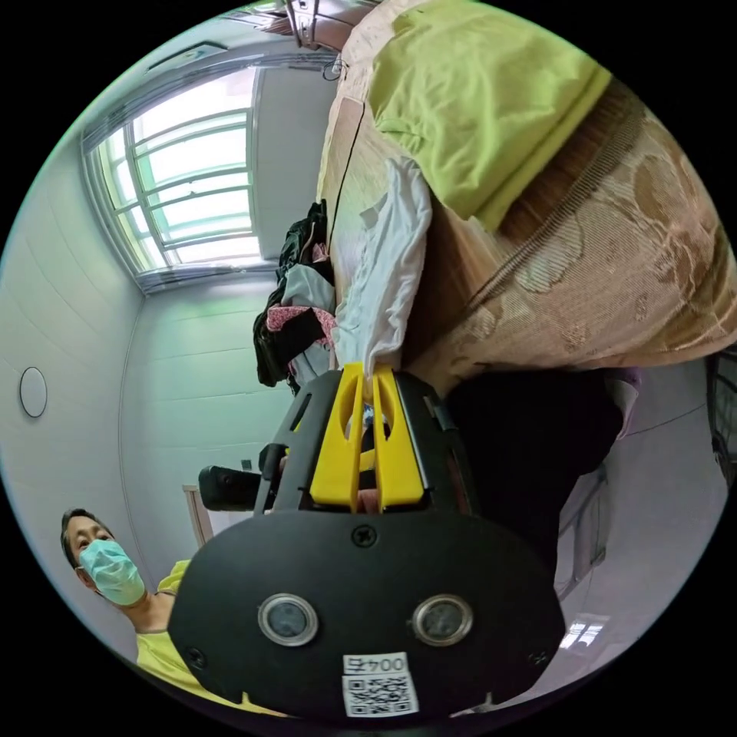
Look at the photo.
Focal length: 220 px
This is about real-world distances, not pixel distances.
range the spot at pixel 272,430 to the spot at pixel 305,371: 150 cm
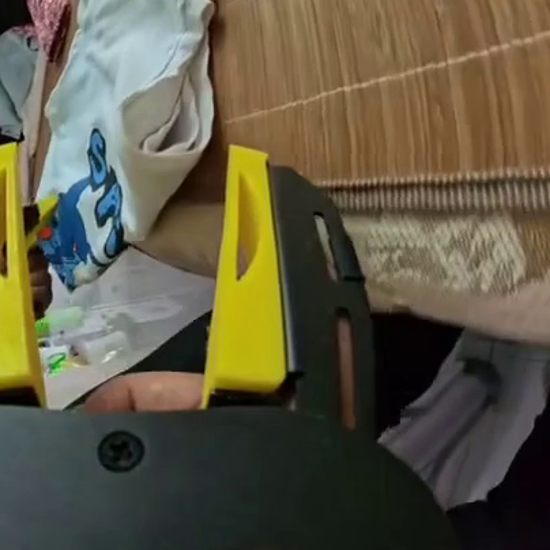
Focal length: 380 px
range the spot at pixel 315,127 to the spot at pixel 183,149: 8 cm
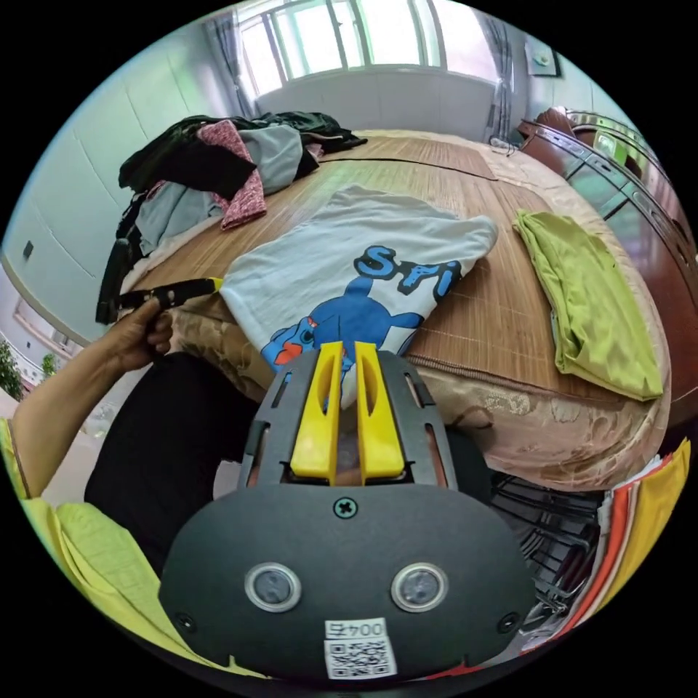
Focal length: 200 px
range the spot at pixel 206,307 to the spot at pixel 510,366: 47 cm
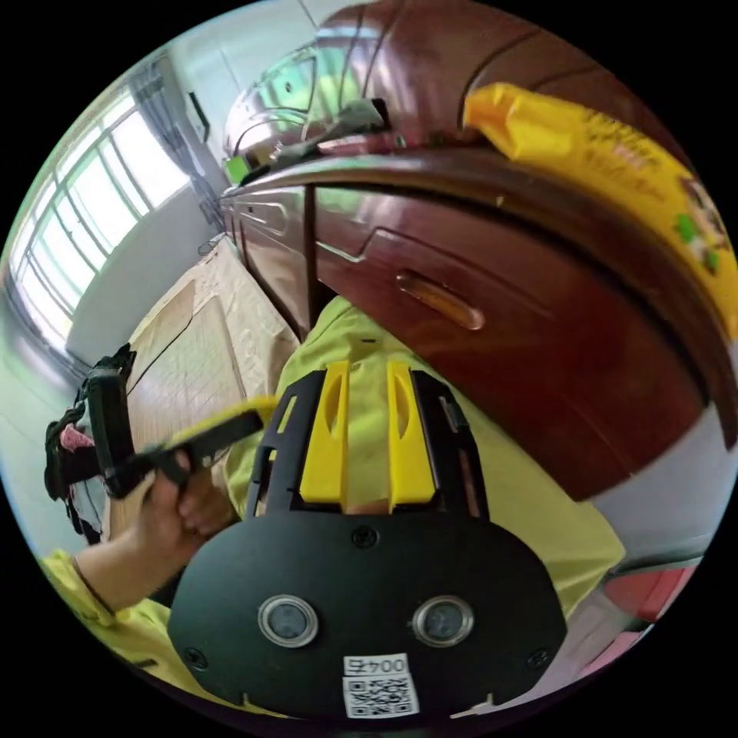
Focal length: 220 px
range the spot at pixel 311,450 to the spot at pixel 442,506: 5 cm
